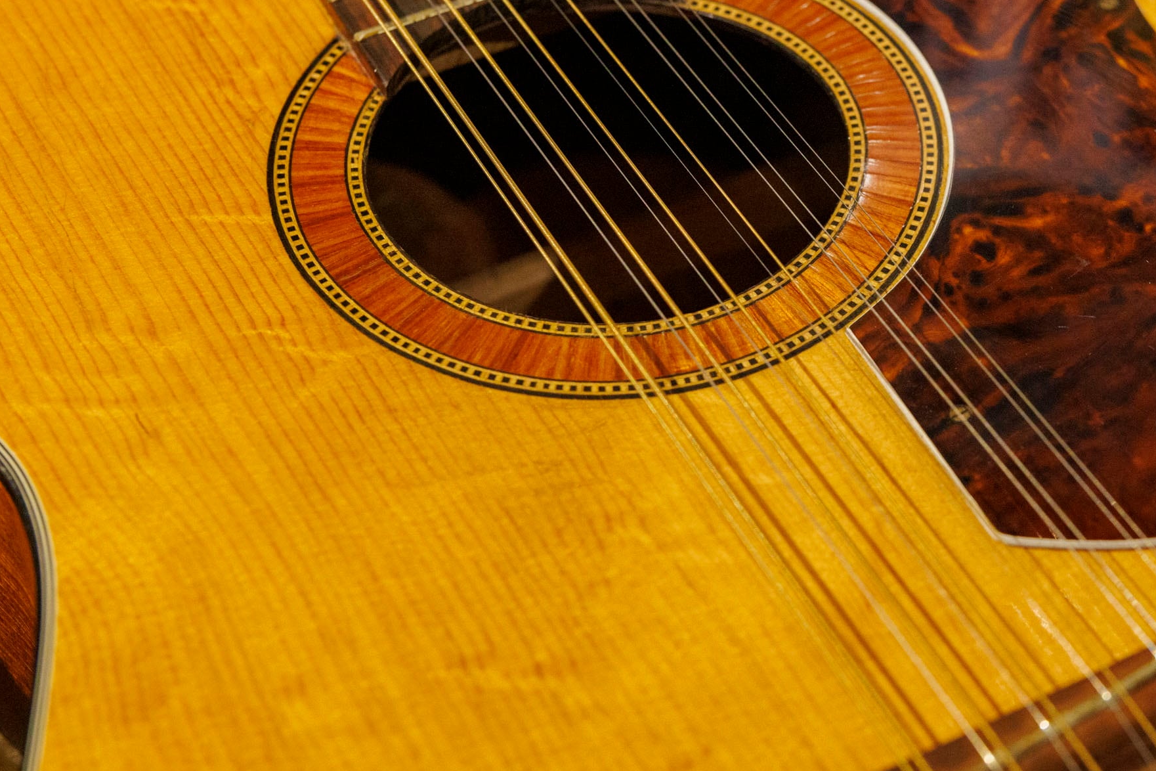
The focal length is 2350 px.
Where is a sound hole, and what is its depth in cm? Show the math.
Pixel: (611, 169)
Opposite edges: (370, 194), (845, 144)
Apparent size = √((845 − 370)² + (194 − 144)²) = 478 px
Physical size ≈ 9.9 cm
Depth = focal length × physical size / apparent size = 2350 × 9.9 / 478 = 48.7 cm
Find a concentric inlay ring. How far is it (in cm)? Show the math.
Pixel: (669, 343)
Opposite edges: (307, 273), (944, 144)
Apparent size = √((944 − 307)² + (273 − 144)²) = 650 px
Physical size ≈ 12.6 cm
Depth = focal length × physical size / apparent size = 2350 × 12.6 / 650 = 45.6 cm
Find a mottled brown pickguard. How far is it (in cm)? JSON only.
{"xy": [1048, 186], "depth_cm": 46.5}
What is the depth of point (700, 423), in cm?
42.7
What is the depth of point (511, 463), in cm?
42.2
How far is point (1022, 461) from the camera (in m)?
0.423
